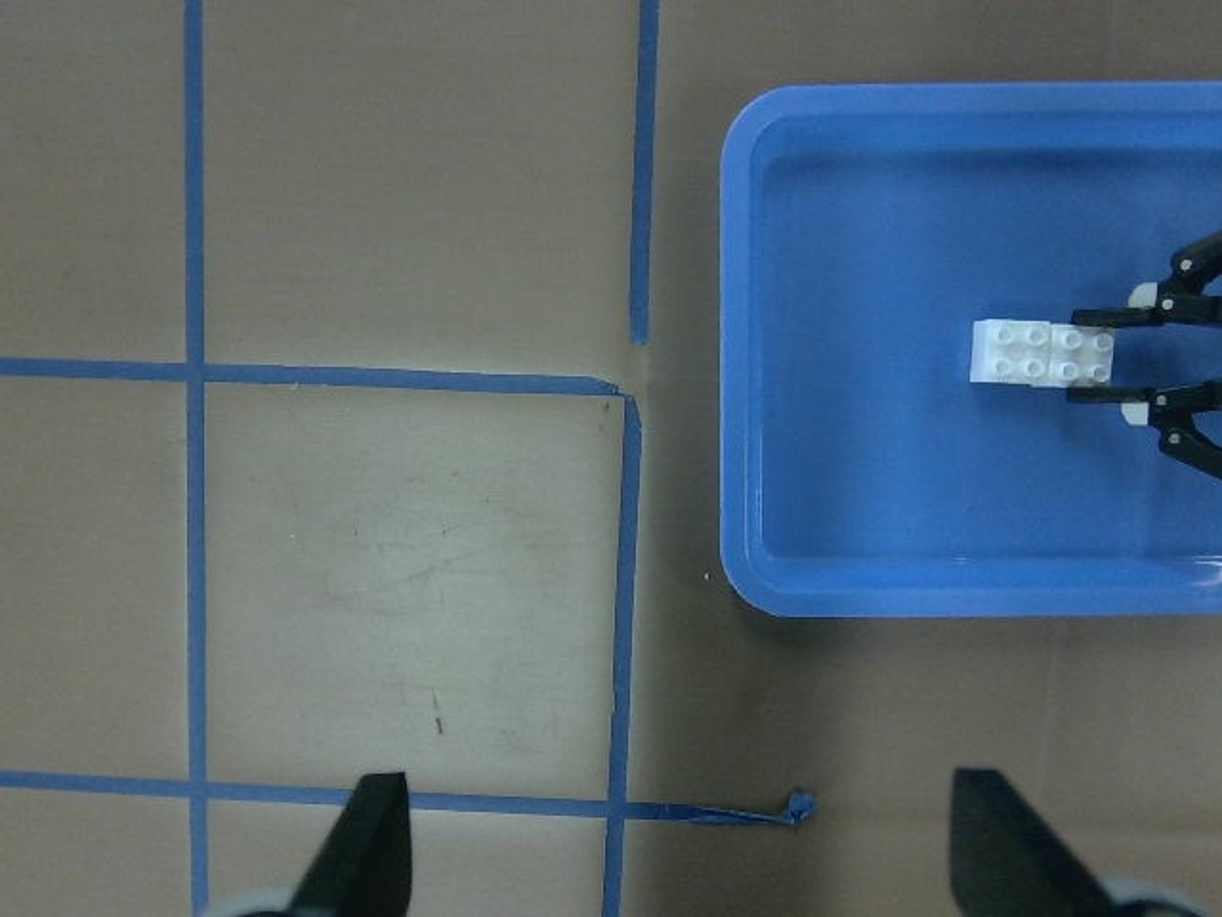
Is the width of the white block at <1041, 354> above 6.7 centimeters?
no

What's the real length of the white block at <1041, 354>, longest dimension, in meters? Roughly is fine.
I'd put the white block at <1041, 354> at 0.07 meters.

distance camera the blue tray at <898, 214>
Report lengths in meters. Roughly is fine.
About 0.47 meters.

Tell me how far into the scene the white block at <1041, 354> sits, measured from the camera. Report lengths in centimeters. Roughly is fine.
45 centimeters from the camera.

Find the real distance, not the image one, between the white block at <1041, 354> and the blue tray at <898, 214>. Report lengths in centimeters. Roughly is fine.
I'd say 10 centimeters.

